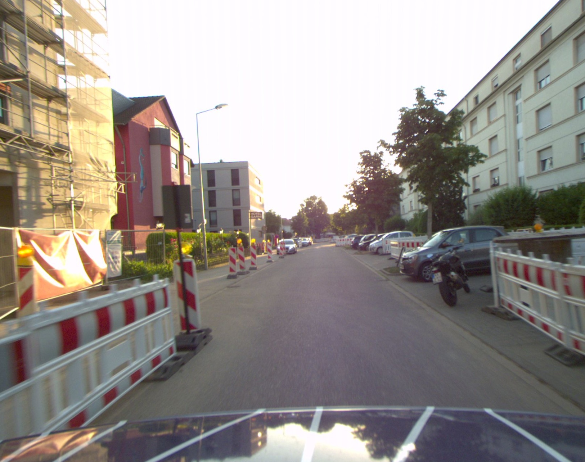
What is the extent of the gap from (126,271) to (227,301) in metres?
6.96

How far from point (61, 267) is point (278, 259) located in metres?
16.4

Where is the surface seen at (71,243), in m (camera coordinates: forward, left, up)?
(9.85, 6.15, -0.37)

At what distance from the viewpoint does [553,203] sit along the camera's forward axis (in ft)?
54.0

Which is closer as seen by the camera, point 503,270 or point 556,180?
point 503,270

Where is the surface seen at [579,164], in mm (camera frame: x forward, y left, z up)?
(19091, -17996, 4100)

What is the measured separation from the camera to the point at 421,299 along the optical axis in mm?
7742

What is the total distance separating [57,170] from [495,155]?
32.1 m

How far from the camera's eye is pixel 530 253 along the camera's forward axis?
589 centimetres

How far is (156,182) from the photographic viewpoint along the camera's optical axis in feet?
86.9

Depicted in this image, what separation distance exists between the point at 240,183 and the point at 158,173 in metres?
22.1

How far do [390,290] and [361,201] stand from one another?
16.8 metres

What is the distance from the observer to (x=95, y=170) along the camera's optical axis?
575 inches

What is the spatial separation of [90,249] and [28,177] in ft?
15.2

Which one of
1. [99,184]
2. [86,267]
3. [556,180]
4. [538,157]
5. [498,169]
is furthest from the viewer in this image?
[498,169]

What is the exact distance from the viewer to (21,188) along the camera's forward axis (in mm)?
12513

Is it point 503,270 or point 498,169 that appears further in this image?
point 498,169

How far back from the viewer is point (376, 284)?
34.9ft

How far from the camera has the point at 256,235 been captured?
163 feet

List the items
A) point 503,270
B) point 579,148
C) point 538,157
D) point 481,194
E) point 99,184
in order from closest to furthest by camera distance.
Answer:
point 503,270 → point 99,184 → point 579,148 → point 538,157 → point 481,194

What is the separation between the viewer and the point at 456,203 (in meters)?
32.3

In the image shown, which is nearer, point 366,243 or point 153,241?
point 153,241

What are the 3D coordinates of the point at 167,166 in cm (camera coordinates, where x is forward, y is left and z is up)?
(2680, 953, 500)
